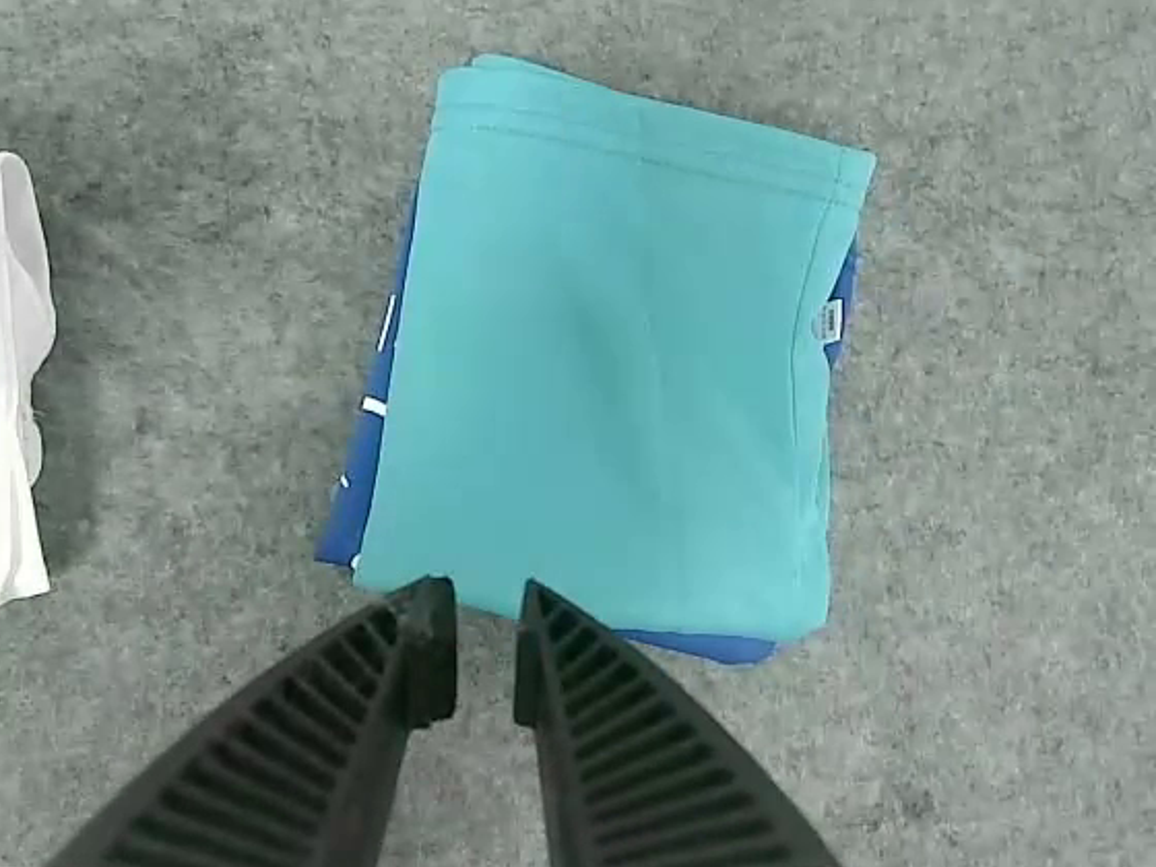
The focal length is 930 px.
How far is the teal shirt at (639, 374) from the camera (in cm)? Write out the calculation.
Physical size ≈ 14.3 cm
Opposite edges: (386, 309), (825, 423)
Size in the image = √((825 - 386)² + (423 - 309)²) = 454 px
Depth = focal length · physical size / size in the image = 930 · 14.3 / 454 = 29.3 cm
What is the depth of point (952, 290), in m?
0.37
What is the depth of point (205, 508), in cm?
29.7
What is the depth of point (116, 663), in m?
0.29
